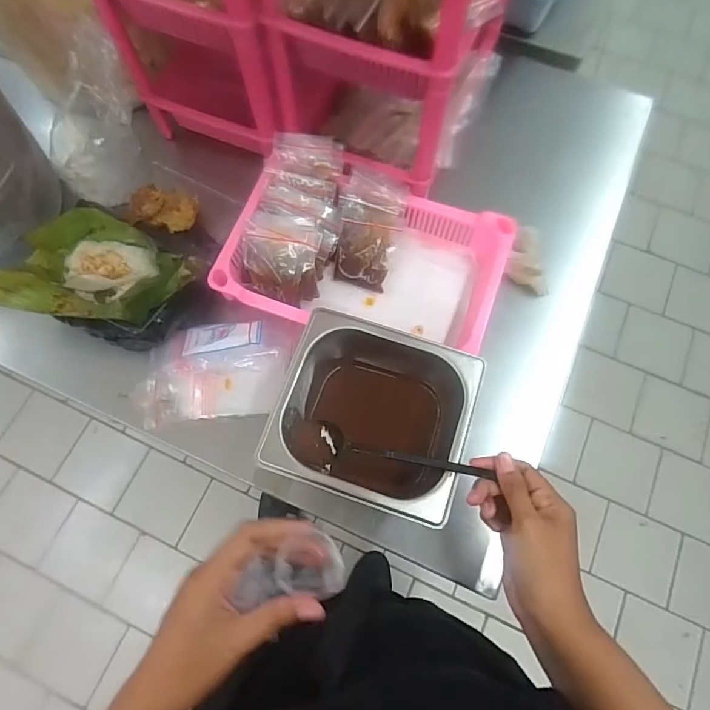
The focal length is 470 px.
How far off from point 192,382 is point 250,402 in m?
0.067

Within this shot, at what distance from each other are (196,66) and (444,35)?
1.572ft

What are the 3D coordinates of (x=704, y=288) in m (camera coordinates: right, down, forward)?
(1.013, -0.191, 1.377)

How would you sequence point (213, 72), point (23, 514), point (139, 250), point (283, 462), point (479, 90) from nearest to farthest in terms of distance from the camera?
point (283, 462), point (139, 250), point (479, 90), point (213, 72), point (23, 514)

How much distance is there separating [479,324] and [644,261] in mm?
1250

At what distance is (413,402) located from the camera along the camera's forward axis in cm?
49.8

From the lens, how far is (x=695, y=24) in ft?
5.894

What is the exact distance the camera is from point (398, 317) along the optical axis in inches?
22.12

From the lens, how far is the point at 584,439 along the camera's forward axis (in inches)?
50.10

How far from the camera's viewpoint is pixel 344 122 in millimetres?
579

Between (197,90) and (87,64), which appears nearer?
(87,64)

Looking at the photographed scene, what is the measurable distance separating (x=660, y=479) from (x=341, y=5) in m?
1.326

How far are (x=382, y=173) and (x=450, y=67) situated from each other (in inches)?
5.48

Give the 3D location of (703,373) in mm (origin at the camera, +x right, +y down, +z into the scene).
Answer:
(976, 53, 1328)

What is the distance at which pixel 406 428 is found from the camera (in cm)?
49.4

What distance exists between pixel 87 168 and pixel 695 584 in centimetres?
154.1

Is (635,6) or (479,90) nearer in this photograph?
(479,90)

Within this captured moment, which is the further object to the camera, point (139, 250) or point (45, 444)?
point (45, 444)

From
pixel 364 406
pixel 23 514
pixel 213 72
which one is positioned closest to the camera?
pixel 364 406

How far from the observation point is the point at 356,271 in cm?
55.7

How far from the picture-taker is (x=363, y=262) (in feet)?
1.818

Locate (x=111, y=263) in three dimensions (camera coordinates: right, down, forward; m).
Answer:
(-0.285, -0.107, 0.549)

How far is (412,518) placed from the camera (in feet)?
1.318
